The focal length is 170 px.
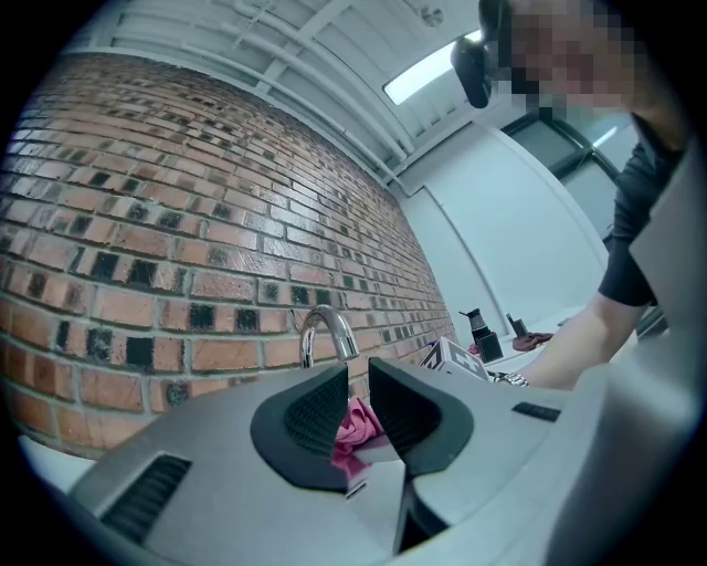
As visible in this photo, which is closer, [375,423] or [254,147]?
[375,423]

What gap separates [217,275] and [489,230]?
1.71 metres

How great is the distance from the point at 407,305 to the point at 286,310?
586 millimetres

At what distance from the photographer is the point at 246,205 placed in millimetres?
362

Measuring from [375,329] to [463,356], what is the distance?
1.233ft

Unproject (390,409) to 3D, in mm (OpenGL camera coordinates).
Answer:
(21, -76, -83)

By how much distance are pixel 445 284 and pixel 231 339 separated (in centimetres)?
153.3

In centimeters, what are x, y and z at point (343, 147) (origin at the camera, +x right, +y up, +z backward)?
(-11.0, 121.9, -128.2)

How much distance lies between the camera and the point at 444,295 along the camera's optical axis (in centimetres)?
136.9

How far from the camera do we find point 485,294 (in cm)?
114.0

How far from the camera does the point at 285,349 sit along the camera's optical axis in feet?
0.98

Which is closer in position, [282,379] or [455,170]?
[282,379]

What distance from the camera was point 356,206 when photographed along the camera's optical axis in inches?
33.53

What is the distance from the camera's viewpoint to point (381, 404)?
0.09 m

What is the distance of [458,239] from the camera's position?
133.9cm

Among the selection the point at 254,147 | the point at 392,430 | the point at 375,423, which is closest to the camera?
the point at 392,430

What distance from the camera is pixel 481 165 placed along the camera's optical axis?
1.20 m

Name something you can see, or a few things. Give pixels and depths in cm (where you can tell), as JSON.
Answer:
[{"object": "brick wall", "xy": [167, 243]}, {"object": "pink cloth", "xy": [356, 430], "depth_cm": 16.3}, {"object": "chrome faucet", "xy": [340, 332], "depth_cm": 16.8}]
